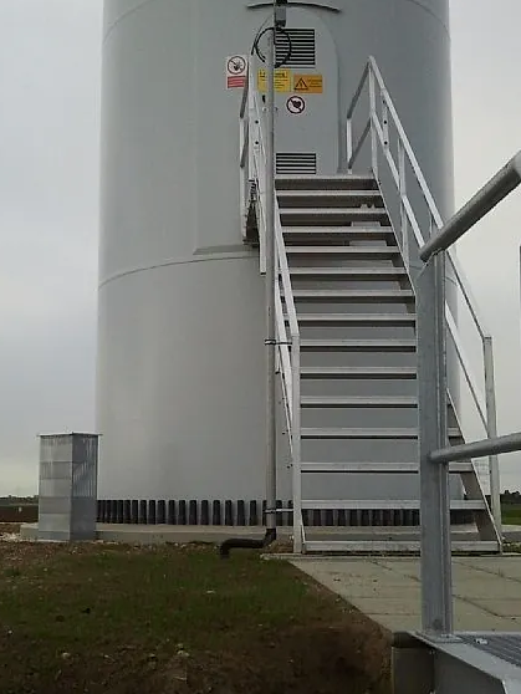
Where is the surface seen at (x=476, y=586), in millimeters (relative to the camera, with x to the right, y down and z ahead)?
(1133, 1255, 5680)

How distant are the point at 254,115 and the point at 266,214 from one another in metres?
1.78

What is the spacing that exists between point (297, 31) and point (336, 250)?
9.63 ft

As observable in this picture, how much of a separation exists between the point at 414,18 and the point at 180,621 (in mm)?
9083

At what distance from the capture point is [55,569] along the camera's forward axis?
20.2 feet

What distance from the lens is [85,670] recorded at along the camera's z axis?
11.8 ft

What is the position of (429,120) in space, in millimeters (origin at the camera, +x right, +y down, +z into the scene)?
(1849, -2484, 11831)

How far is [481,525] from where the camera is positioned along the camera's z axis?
7.93 meters

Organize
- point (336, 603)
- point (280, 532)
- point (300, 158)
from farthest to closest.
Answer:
point (300, 158)
point (280, 532)
point (336, 603)

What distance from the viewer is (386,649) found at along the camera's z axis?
3.79m

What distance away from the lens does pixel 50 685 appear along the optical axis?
11.5 feet

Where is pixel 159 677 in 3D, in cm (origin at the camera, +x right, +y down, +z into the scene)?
(-33, 110, 355)

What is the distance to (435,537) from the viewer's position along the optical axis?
356 cm

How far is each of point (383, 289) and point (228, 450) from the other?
2.17 meters

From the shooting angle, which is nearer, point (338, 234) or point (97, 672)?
point (97, 672)

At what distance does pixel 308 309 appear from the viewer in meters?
10.6

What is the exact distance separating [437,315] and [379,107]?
732 centimetres

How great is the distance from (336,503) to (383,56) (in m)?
5.80

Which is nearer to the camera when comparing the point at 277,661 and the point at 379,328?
the point at 277,661

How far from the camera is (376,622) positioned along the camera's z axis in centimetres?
408

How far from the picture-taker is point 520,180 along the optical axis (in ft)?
9.26

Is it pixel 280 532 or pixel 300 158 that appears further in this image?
pixel 300 158

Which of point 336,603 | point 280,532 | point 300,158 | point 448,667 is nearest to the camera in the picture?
point 448,667
